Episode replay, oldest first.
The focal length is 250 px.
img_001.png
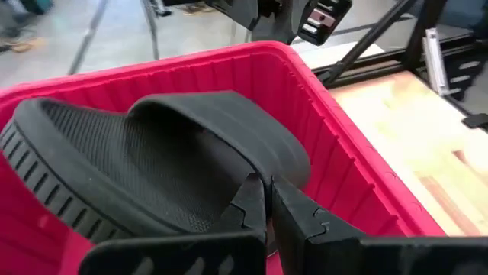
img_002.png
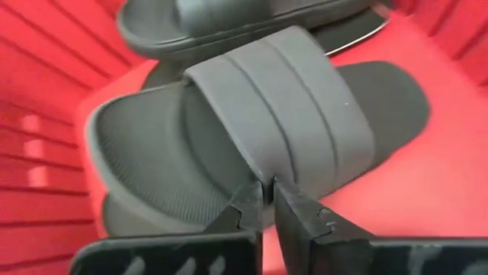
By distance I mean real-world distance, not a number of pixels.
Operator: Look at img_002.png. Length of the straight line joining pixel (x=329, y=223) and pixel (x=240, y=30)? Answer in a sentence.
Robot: I'd say 17.8 cm.
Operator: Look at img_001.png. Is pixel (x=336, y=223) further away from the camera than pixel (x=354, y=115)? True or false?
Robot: False
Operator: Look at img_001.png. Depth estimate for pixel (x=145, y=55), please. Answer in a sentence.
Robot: It's roughly 246.2 cm from the lens.
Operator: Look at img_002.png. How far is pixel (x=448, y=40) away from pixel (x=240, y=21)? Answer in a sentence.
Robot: They're about 17.9 cm apart.
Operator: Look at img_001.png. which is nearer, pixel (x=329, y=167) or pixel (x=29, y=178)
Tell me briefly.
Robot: Pixel (x=29, y=178).
